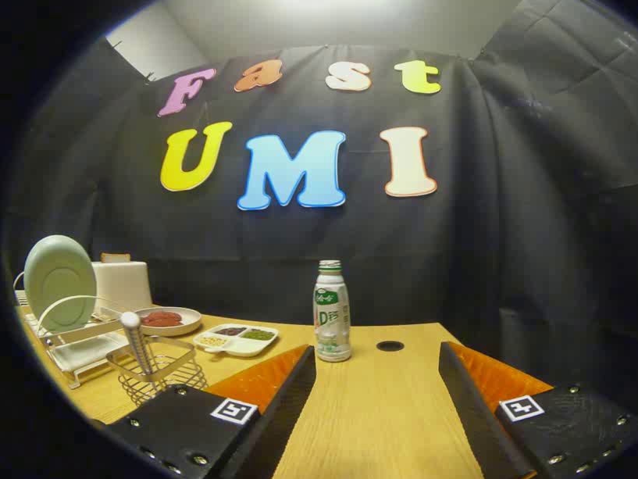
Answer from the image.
1. Is the spot at <478, 303> nearer to the camera than the spot at <383, 348>, or the other way round? Reply in plain English.
Comparing the spot at <383, 348> and the spot at <478, 303>, the smaller distance from the camera belongs to the spot at <383, 348>.
2. Give me the direct distance from the spot at <478, 303> to the spot at <372, 294>. Report lengths in cm. Reply in plain English.
A string stretched from the spot at <478, 303> to the spot at <372, 294> would measure 32.9cm.
3. What's the camera's distance to the spot at <201, 176>? Report lengths in cm. Reply in plain English.
From the viewpoint of this photo, the spot at <201, 176> is 86.5cm away.
4. Please determine how far apart the spot at <201, 176> and the spot at <551, 182> are. Report lengths in cm. Reply in plain English.
The distance from the spot at <201, 176> to the spot at <551, 182> is 112.8cm.
5. Let me know the depth of the spot at <551, 182>. Report lengths in cm. Reply in plain English.
Relative to the camera, the spot at <551, 182> sits at a depth of 45.1cm.
